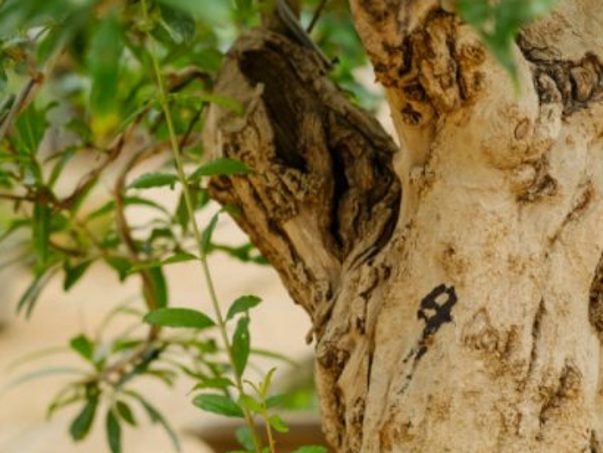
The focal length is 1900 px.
Depth of the weathered deadwood at (x=300, y=163) from the viewer? [millimeters]
Answer:
1078
In three-dimensional space, how far apart are the weathered deadwood at (x=300, y=163) and the pale gray trunk at (x=458, y=269)? [millimeters]
Answer:
140
How far into the scene is the pale gray trunk at (x=458, y=269), counting from the camera? [millimeters]
Answer:
987
Depth of the spot at (x=428, y=219) from the viewer? [millimeters]
Answer:
999
How far from the camera would you say the spot at (x=425, y=322) is? [millimeters]
Answer:
993
